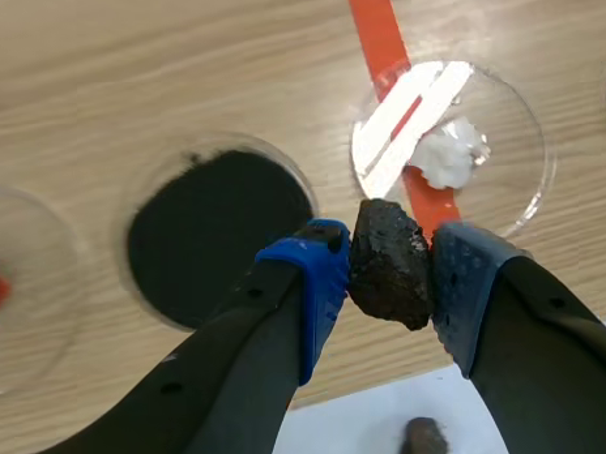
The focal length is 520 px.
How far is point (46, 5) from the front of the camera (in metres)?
0.258

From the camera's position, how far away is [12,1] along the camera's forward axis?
259 mm

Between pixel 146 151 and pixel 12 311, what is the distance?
9.1cm

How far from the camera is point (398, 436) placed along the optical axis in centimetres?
21.2

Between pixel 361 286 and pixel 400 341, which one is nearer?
pixel 361 286

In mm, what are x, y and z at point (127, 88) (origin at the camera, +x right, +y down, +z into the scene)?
(-83, -66, 248)

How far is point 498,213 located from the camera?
0.753 feet

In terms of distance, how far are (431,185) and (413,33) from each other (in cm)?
8.0

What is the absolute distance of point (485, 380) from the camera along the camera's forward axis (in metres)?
0.114

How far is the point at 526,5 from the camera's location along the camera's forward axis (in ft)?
0.819

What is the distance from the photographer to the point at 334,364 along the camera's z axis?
0.219 metres

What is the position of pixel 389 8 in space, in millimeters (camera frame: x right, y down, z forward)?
(43, -108, 252)

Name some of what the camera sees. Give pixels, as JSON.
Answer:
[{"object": "clear dish", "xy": [512, 111]}]

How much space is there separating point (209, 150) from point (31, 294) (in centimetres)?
10.0

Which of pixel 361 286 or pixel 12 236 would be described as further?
pixel 12 236

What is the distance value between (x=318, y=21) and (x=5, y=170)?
0.162 meters

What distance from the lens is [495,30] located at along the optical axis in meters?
0.248
